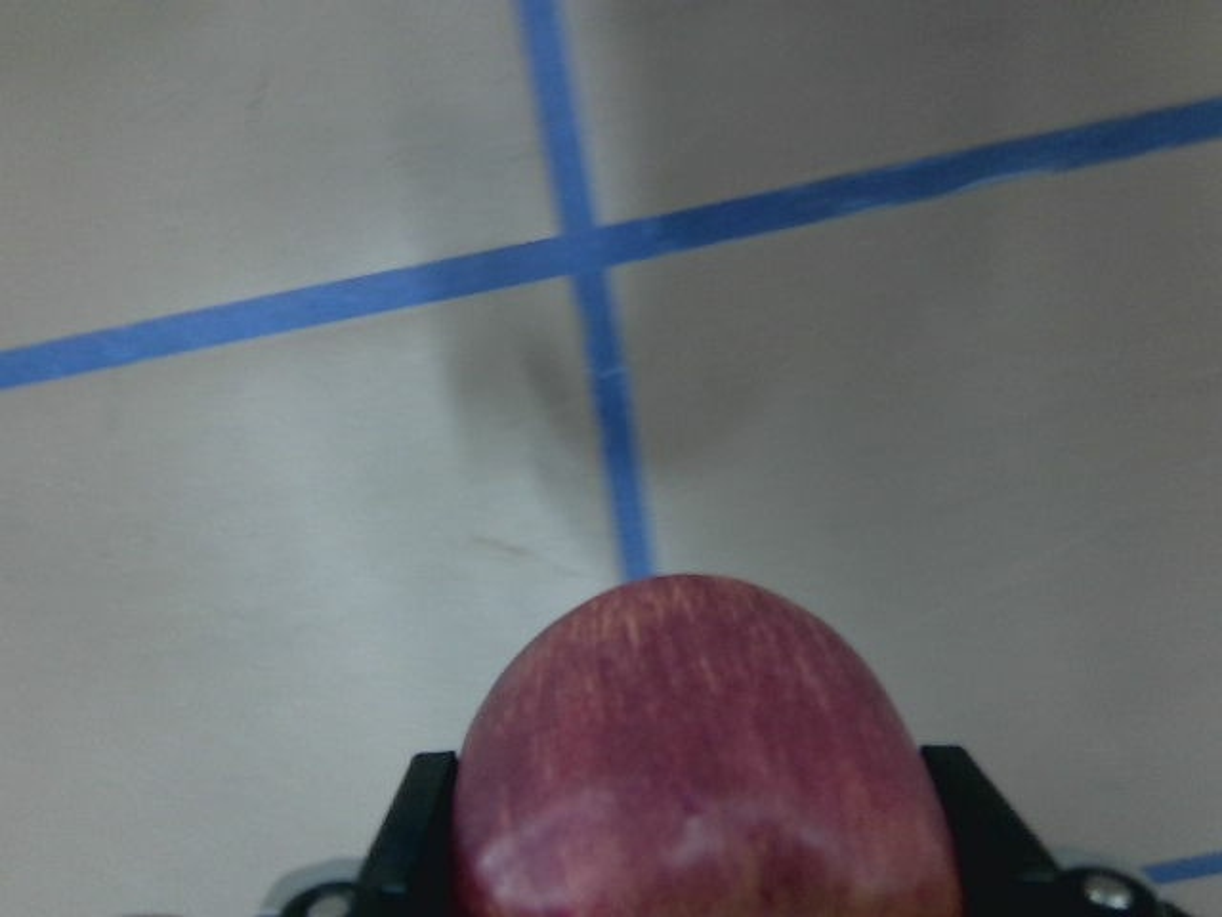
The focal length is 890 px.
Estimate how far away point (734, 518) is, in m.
0.262
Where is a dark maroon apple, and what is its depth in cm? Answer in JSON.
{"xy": [690, 753], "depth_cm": 12.2}
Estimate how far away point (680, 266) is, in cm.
23.7
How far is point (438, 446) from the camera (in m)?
0.251
